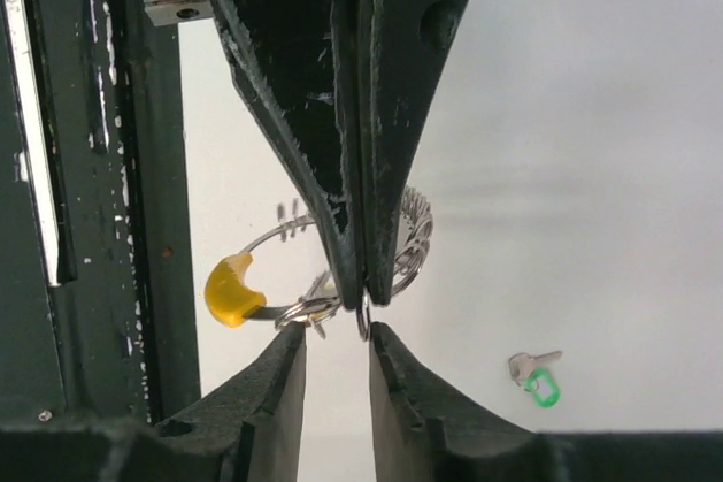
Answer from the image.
> Please check if the fingers are aligned to the tiny yellow-headed key within 20 millimetres.
No.
> Estimate depth: the tiny yellow-headed key.
~177 millimetres.
